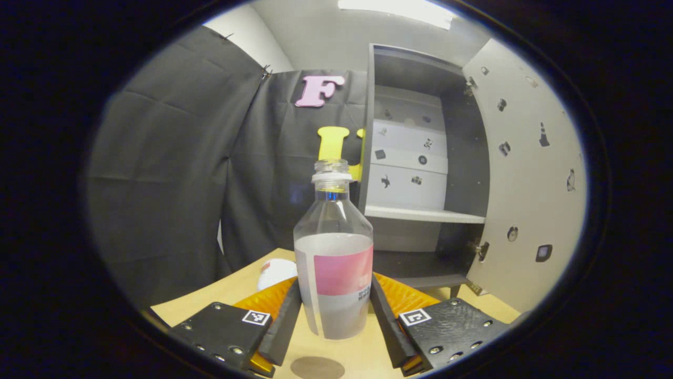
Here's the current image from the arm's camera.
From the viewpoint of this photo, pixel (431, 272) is 40.5 cm away.
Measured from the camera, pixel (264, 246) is 92.9 cm away.
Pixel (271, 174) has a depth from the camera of 90.7 cm.
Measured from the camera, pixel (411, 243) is 60.4 cm away.
